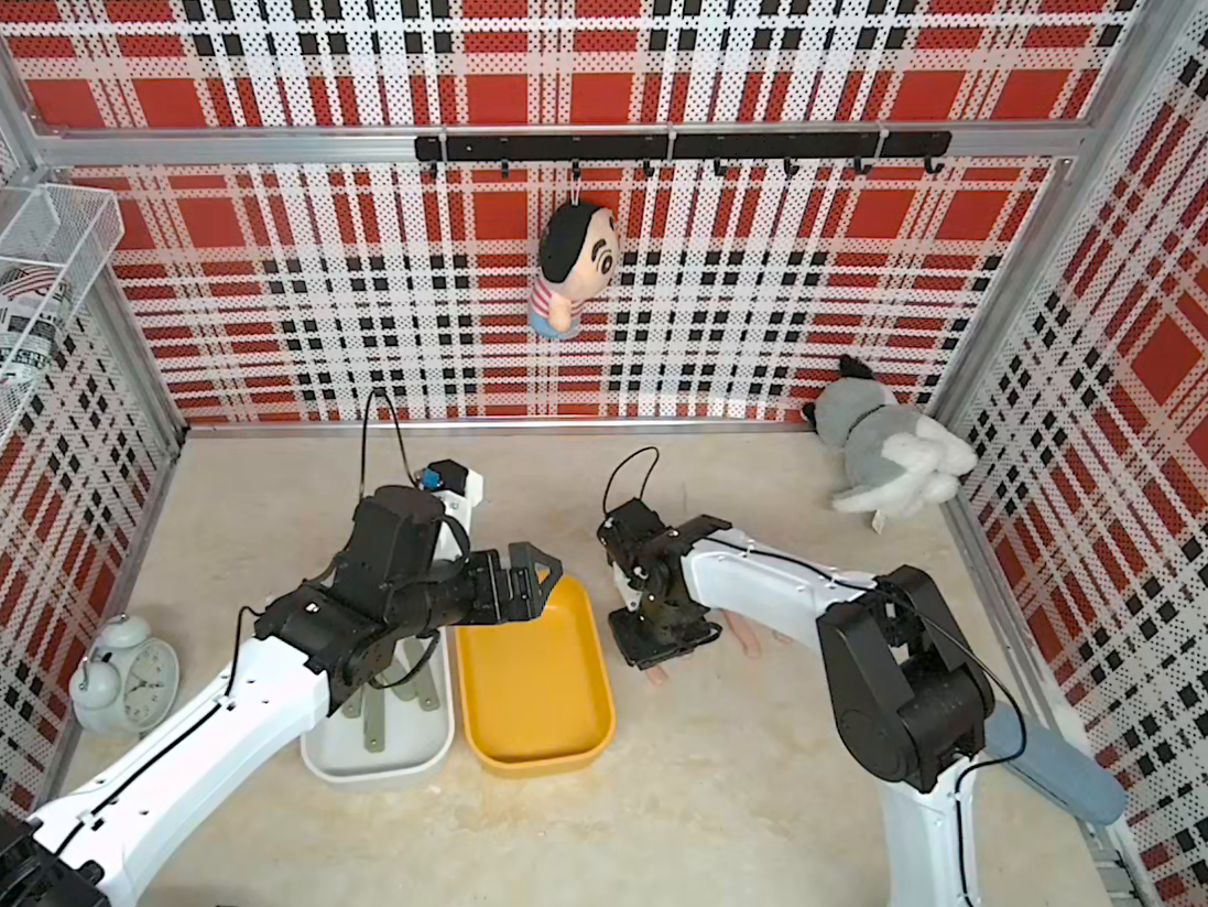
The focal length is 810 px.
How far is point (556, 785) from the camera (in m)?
0.887
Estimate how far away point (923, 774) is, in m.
0.550
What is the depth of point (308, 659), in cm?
54.2
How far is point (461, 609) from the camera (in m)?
0.689
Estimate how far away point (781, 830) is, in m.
0.858
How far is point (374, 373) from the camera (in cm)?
122.8
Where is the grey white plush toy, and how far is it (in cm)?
(900, 461), 104.1 cm
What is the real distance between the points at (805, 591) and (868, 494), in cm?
51.7
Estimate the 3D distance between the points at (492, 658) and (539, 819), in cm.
19.4
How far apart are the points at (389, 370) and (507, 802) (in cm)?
65.5
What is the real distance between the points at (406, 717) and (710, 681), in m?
0.364
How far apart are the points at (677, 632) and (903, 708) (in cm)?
32.8
